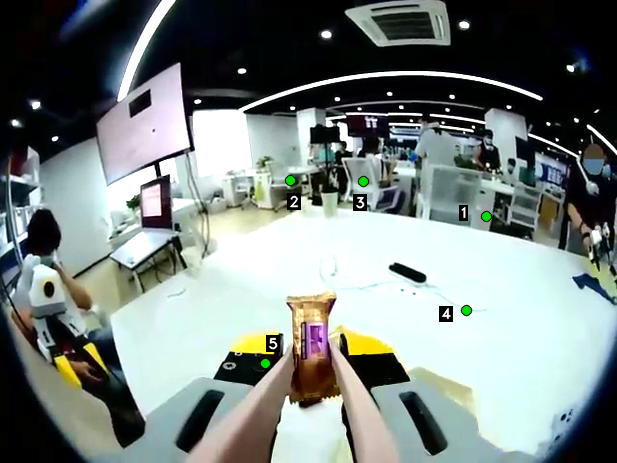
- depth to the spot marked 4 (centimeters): 35.7
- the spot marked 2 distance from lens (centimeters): 360.8
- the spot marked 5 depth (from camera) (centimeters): 6.9
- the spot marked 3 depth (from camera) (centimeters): 211.3
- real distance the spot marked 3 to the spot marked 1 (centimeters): 167.4
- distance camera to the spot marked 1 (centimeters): 185.0
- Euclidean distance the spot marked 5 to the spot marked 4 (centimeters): 49.2
